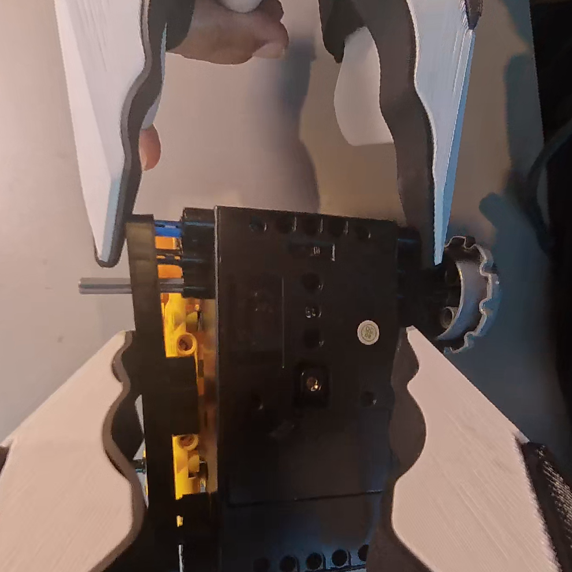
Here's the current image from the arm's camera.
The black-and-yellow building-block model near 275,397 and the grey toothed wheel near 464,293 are 0.069 meters apart.
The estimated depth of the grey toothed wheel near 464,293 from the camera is 0.149 meters.
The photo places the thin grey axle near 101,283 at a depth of 0.183 meters.
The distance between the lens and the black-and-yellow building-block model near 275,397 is 0.127 meters.
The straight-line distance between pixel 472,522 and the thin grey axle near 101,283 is 0.157 meters.
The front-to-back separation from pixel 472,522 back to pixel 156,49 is 0.065 meters.
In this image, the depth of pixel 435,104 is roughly 0.142 meters.
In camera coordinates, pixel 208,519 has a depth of 0.121 meters.
